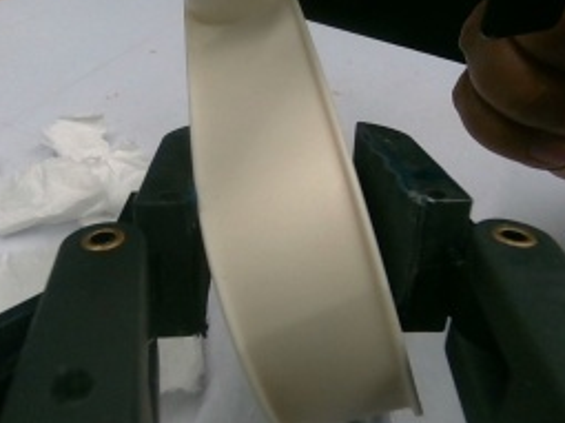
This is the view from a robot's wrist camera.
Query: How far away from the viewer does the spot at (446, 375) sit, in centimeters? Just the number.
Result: 21.3
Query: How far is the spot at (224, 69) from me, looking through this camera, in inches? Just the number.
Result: 3.9
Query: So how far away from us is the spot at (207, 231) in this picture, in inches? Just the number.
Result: 3.2
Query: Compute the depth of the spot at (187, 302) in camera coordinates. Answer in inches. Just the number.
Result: 3.4
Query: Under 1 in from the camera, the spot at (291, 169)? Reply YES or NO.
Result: NO.
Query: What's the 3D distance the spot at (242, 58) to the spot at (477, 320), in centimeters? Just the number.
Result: 6.7
